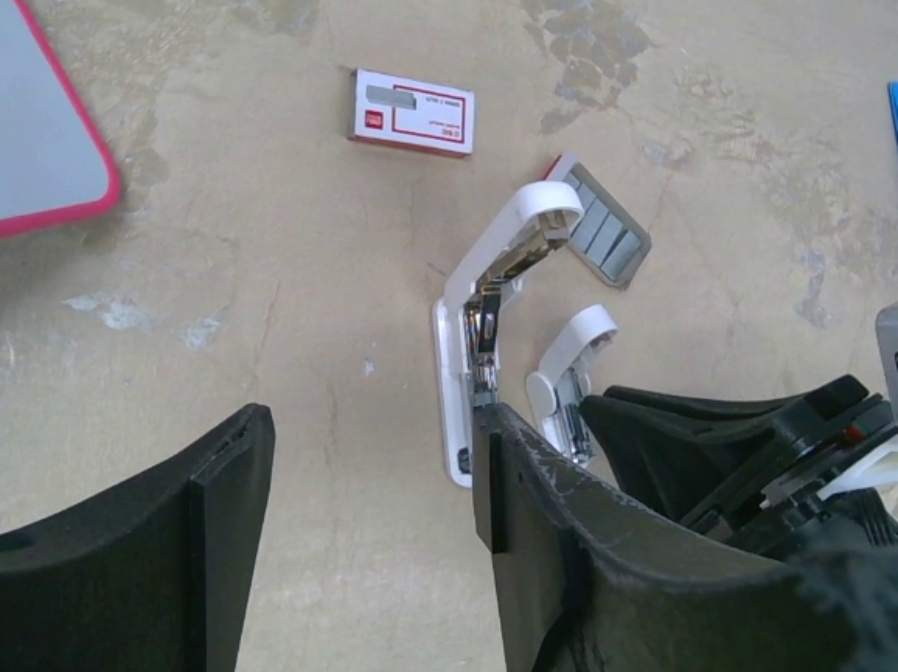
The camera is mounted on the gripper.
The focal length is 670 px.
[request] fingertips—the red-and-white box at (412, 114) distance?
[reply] 248 mm.
